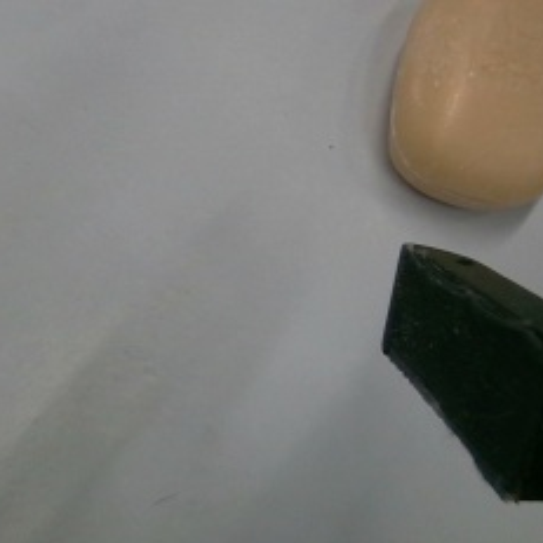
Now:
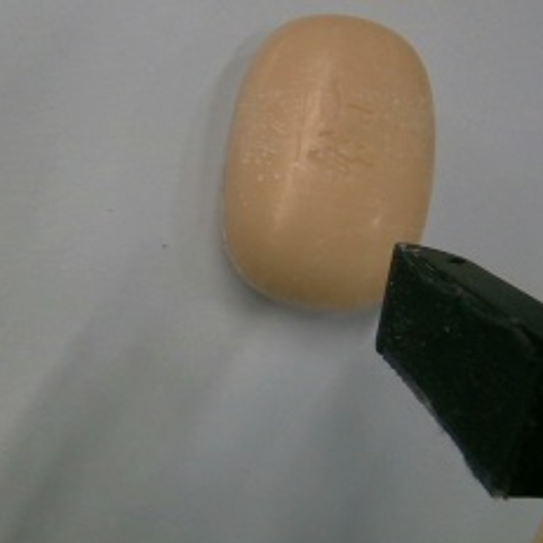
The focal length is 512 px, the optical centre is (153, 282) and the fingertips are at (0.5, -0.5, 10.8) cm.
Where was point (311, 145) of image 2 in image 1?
[483, 60]
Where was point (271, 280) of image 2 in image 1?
[437, 169]
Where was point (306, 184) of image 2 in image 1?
[478, 90]
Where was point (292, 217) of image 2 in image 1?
[463, 115]
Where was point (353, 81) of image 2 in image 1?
[524, 14]
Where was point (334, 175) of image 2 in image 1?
[504, 85]
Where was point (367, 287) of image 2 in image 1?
[527, 183]
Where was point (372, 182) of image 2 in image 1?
[537, 93]
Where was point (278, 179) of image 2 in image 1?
[452, 85]
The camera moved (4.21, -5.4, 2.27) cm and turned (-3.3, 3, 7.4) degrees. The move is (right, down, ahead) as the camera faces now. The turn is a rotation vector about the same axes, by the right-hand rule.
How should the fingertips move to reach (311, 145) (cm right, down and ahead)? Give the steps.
In image 1: (483, 60)
Lens distortion: small
With the camera's turn undone = (483, 60) rotated by (3.3, -3, -7.4) degrees = (422, -8)
Shift in y = -8 - 145 = -153 px
Pixels from centre = -8 - 282 = -290 px
Depth = (focal length * move down - pixels from centre * move ahead) / shift = (512 * (-5.4) - (-290) * 2.27) / (-153) = (-2764.8 - (-658.3)) / (-153) = -2106.5 / (-153) = 13.8 cm
Right of the camera = (x - centre x) * depth / focal length = (311 - 153) * 13.8 / 512 = 4.3 cm
Down from the camera = (y - centre y) * depth / focal length = (145 - 282) * 13.8 / 512 = -3.7 cm
Offset = (right, down, depth) - fingertips = (4.3, -3.7, 13.8) - (0.5, -0.5, 10.8) = (3.8, -3.2, 3.0) cm
Would closing now pinch that exact spot? no
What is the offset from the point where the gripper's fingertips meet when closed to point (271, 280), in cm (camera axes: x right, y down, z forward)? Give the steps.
In image 1: (437, 169)
Lens distortion: small
With the camera's turn undone = (437, 169) rotated by (3.3, -3, -7.4) degrees = (389, 107)
Shift in y = 107 - 280 = -173 px
Pixels from centre = 107 - 282 = -175 px
Depth = (focal length * move down - pixels from centre * move ahead) / shift = (512 * (-5.4) - (-175) * 2.27) / (-173) = (-2764.8 - (-397.25)) / (-173) = -2367.55 / (-173) = 13.7 cm
Right of the camera = (x - centre x) * depth / focal length = (271 - 153) * 13.7 / 512 = 3.2 cm
Down from the camera = (y - centre y) * depth / focal length = (280 - 282) * 13.7 / 512 = -0.1 cm
Offset = (right, down, depth) - fingertips = (3.2, -0.1, 13.7) - (0.5, -0.5, 10.8) = (2.7, 0.4, 2.9) cm
Would closing now pinch that exact spot? no
